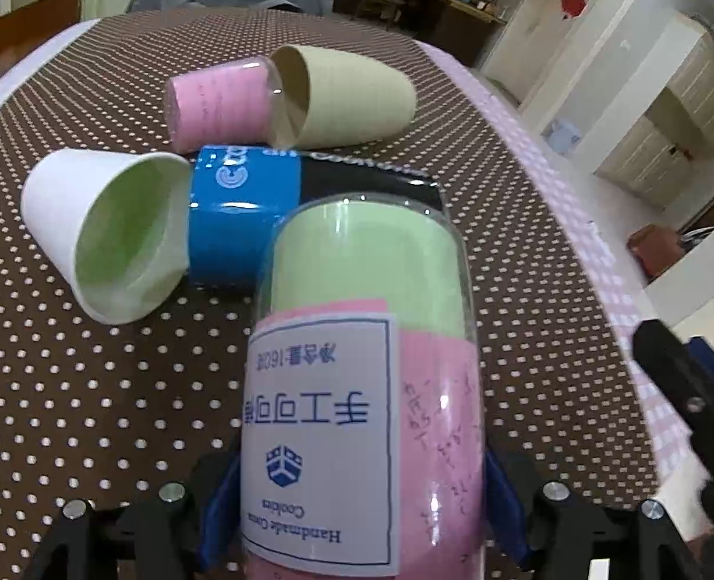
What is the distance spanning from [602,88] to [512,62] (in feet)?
4.24

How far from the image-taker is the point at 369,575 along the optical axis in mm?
56

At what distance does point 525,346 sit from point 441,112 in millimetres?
277

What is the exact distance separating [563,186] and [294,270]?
389 millimetres

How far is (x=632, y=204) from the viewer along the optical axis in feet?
9.02

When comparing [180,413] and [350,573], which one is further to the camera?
[180,413]

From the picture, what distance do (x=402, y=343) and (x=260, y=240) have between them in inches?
2.78

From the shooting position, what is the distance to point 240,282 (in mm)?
138

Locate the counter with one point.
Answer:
(38, 382)

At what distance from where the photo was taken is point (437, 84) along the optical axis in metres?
0.41

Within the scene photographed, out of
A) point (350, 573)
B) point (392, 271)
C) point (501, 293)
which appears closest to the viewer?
point (350, 573)

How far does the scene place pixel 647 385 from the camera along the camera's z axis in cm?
21.5

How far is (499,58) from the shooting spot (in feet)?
10.09

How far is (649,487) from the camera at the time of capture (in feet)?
0.52

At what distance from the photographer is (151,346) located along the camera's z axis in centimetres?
12.9

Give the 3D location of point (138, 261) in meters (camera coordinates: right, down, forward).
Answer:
(-0.098, -0.015, 0.141)

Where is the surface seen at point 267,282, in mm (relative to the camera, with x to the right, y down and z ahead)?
(-24, -2, 96)

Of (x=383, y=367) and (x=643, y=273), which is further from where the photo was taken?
(x=643, y=273)
